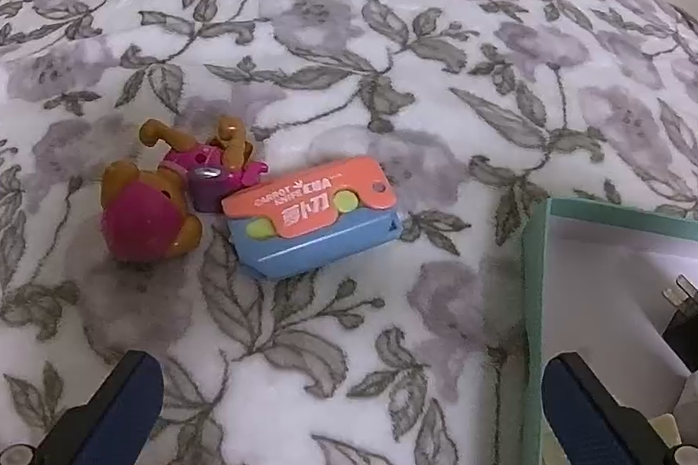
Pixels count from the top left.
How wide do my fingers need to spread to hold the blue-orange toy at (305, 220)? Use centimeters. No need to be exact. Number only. 4
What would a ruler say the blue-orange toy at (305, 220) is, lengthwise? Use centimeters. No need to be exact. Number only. 7
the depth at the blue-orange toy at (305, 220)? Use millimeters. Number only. 188
